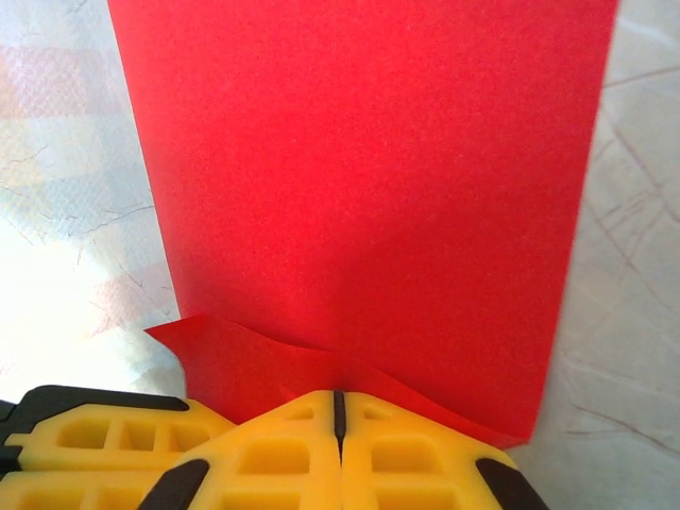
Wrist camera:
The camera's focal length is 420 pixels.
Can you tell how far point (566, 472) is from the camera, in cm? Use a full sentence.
The estimated depth of point (566, 472) from the camera is 6.6cm.
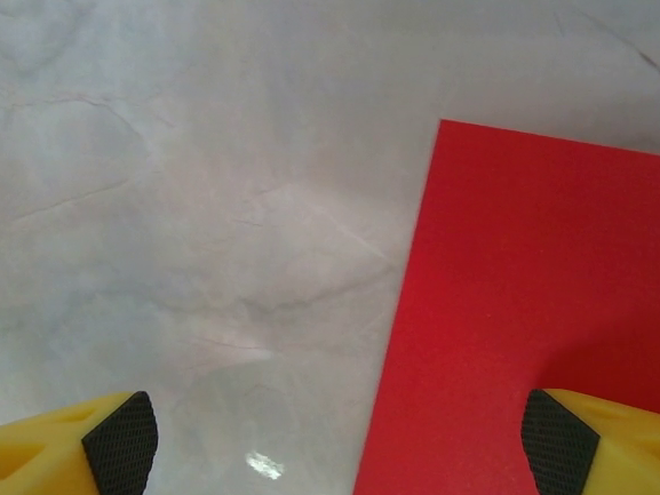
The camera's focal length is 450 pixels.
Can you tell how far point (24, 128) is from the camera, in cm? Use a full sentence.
The estimated depth of point (24, 128) from the camera is 21.1cm.
